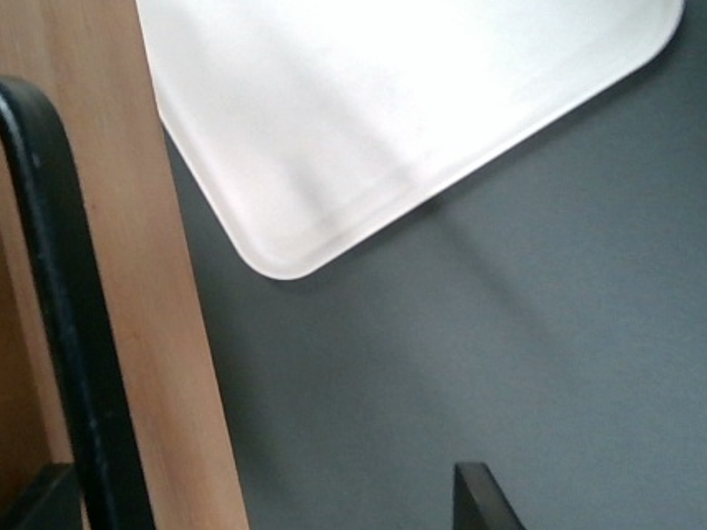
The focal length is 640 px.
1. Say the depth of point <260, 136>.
39 cm
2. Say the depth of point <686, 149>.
33 cm
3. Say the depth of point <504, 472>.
38 cm
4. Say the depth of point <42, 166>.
12 cm
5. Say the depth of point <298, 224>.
39 cm
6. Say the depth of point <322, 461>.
41 cm
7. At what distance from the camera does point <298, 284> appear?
40 cm
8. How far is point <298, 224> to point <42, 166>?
27 cm
